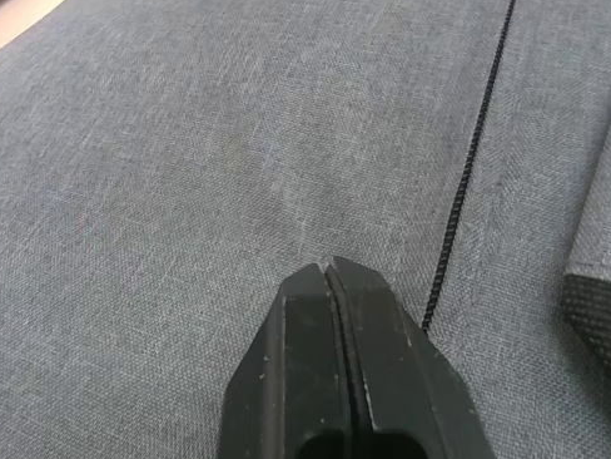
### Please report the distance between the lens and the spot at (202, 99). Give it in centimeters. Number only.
12.7

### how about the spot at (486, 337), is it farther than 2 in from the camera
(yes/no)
yes

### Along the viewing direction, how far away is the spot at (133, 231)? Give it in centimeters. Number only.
10.5

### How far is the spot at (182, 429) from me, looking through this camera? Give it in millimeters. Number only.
81

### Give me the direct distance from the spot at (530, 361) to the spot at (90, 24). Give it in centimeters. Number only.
15.3

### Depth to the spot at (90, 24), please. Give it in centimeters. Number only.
15.3

